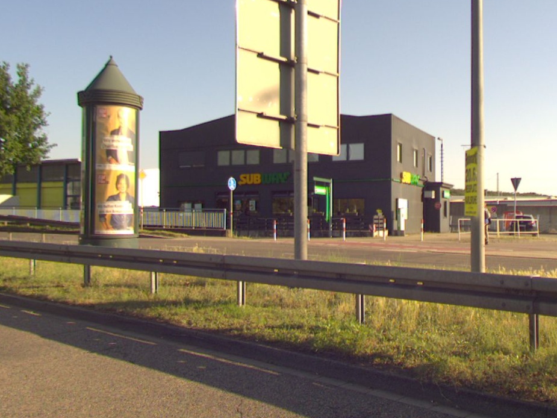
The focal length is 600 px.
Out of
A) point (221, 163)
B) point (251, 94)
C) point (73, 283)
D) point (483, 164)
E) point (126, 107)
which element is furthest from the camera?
point (221, 163)

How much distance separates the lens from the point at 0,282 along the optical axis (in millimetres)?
11759

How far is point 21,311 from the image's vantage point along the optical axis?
30.8 feet

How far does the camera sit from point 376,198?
120ft

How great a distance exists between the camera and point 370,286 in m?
5.85

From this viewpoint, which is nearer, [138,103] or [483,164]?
[483,164]

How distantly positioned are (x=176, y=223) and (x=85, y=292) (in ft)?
74.6

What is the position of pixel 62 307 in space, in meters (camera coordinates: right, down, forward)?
(-2.98, 1.34, 8.92)

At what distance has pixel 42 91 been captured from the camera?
38.2m

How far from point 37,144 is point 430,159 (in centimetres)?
2651

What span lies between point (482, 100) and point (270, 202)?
32739 mm

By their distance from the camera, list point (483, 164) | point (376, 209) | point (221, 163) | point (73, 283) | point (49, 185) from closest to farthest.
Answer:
point (483, 164) < point (73, 283) < point (376, 209) < point (221, 163) < point (49, 185)

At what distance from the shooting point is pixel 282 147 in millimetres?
10196

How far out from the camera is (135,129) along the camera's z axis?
17.4m

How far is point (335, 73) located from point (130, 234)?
8.44 meters

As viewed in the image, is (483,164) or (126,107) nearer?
(483,164)

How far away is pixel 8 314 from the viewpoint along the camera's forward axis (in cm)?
919

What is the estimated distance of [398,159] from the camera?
3798 cm

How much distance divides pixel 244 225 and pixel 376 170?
954 centimetres

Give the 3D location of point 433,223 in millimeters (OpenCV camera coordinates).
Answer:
(11183, 1035, 42375)

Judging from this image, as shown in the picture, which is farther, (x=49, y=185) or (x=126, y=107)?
(x=49, y=185)

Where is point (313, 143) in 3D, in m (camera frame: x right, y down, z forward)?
(0.65, -1.14, 10.79)

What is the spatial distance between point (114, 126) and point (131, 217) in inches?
95.9
